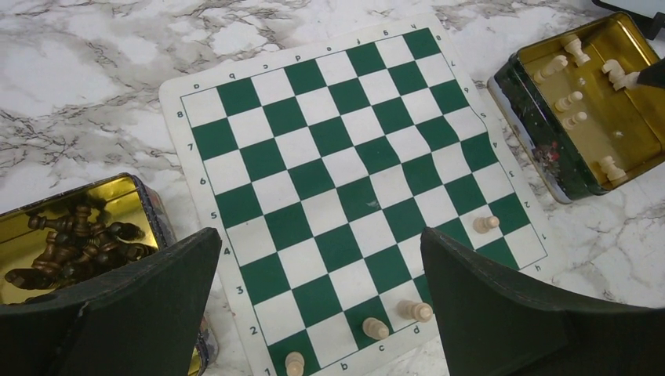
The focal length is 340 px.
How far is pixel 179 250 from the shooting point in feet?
0.369

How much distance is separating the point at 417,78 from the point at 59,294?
1.248 ft

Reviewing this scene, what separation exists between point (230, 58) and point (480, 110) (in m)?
0.283

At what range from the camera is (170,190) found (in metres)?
0.320

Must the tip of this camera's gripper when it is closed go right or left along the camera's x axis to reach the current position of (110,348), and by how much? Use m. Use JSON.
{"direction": "left", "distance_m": 0.044}

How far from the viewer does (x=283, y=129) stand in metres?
0.350

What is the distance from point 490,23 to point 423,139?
19.5 cm

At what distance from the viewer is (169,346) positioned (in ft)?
0.340

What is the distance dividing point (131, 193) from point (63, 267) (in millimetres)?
77

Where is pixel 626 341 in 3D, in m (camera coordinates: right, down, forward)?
(0.042, 0.022, 0.049)

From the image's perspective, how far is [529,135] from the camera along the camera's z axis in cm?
37.2

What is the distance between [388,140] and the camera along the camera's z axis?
36.2 cm

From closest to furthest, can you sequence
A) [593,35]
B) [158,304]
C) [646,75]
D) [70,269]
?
[158,304] → [70,269] → [646,75] → [593,35]

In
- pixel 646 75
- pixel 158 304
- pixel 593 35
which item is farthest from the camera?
pixel 593 35

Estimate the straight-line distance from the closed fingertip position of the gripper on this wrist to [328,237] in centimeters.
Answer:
18.0

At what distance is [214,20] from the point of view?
37.3cm

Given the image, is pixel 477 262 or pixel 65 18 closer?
pixel 477 262

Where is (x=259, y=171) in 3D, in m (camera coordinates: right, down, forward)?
(-0.075, -0.020, 0.335)

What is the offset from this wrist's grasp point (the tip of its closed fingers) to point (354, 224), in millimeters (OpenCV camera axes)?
(26, 13, 185)

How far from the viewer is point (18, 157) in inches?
12.17

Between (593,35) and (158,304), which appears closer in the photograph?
(158,304)

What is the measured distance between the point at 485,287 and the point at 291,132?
288mm

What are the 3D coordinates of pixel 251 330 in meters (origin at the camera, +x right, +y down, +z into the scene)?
(-0.074, 0.122, 0.298)

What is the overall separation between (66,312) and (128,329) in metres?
0.022

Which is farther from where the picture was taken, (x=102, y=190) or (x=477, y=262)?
(x=102, y=190)

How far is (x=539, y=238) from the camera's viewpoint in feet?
1.178

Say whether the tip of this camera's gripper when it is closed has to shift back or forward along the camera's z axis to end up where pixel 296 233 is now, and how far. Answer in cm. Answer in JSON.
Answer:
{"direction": "forward", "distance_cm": 17.5}
